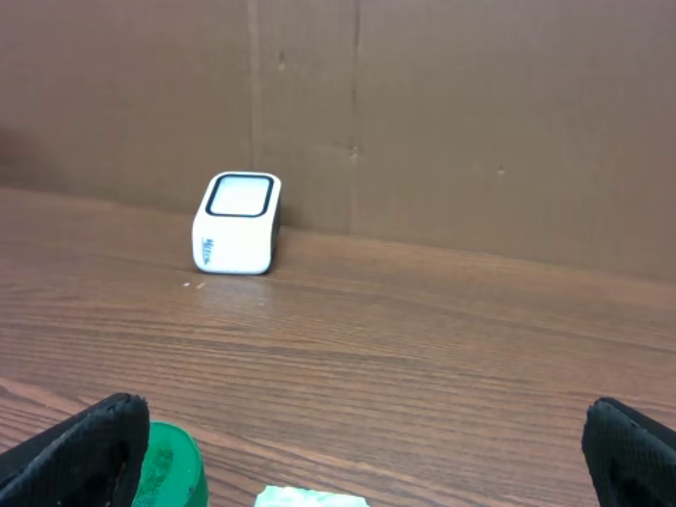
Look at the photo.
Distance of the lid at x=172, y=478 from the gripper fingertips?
15 centimeters
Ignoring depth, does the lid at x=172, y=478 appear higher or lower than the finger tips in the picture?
lower
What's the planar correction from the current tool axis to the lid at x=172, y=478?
left: 8 centimeters / down: 10 centimeters
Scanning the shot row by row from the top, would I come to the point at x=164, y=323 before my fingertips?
yes
